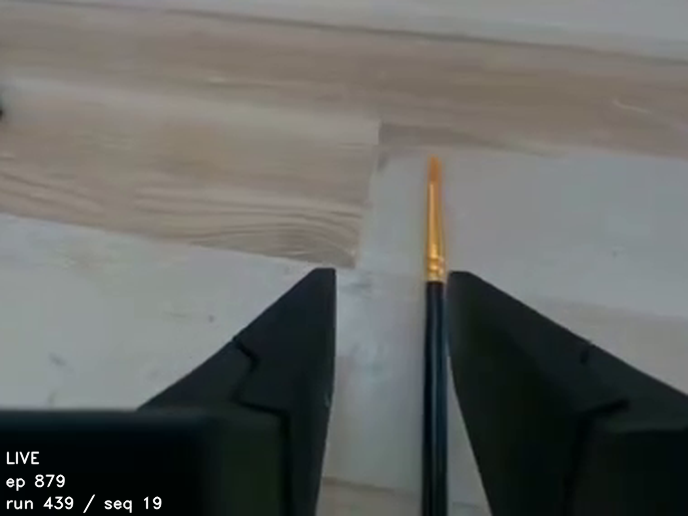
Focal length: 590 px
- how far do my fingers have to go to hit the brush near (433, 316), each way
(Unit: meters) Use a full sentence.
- Along the gripper's own axes, the brush near (433, 316) is offset from the fingertips by 0.010 meters to the right, 0.013 meters down and 0.013 meters forward.
